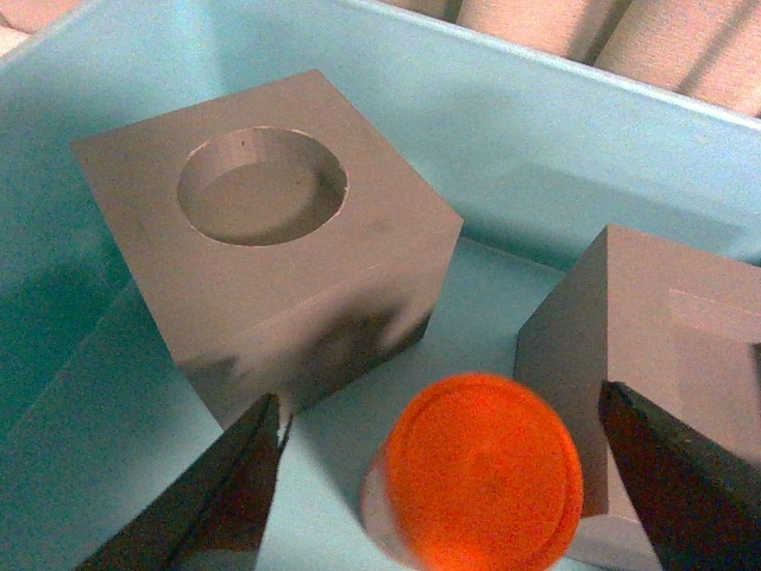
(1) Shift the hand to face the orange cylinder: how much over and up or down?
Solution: 1.6cm to the right, then 1.8cm down
